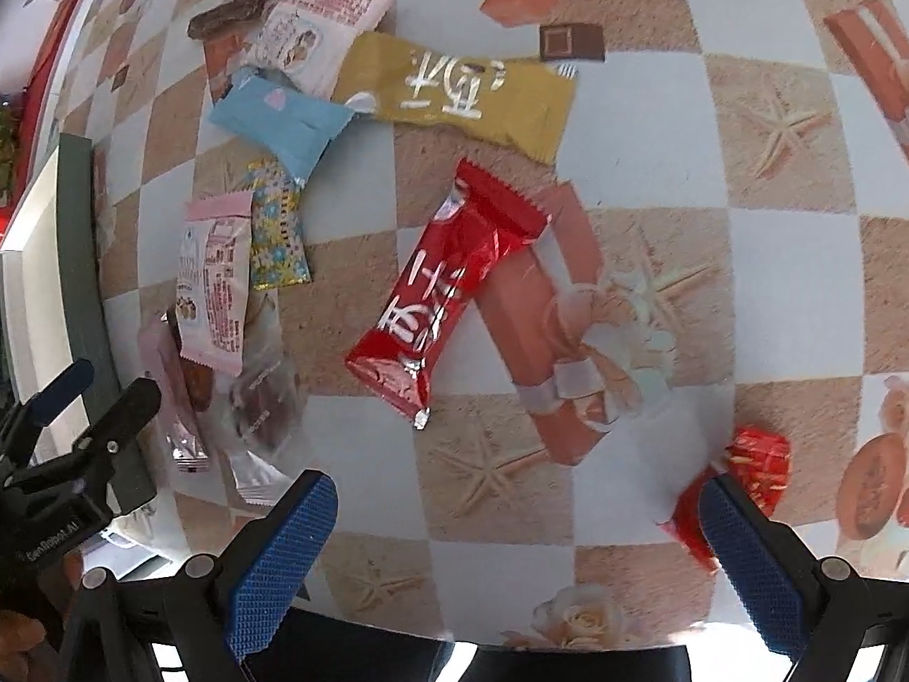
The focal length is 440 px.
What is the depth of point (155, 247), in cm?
21.3
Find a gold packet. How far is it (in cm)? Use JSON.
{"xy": [504, 101], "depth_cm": 16.7}
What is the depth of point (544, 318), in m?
0.177
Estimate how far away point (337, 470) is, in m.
0.203
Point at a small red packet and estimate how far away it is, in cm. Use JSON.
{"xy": [484, 222], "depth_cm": 16.3}
